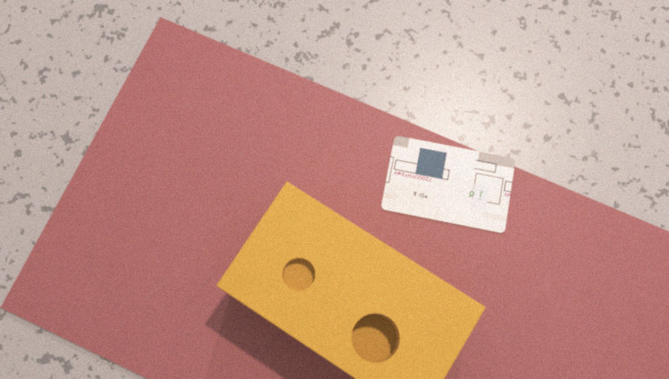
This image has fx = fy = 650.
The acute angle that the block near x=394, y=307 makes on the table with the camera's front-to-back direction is 55°.
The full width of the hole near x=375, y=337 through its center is 2.8 cm.
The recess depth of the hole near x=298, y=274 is 0.8 cm.
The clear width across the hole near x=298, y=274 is 2.0 cm.
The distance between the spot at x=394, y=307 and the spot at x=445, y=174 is 11.6 cm.
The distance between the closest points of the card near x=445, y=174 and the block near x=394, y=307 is 2.8 cm.
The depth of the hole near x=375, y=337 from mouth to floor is 1.9 cm.
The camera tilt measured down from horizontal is 77°.
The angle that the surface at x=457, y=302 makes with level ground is 0°.
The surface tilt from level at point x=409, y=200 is 0°.
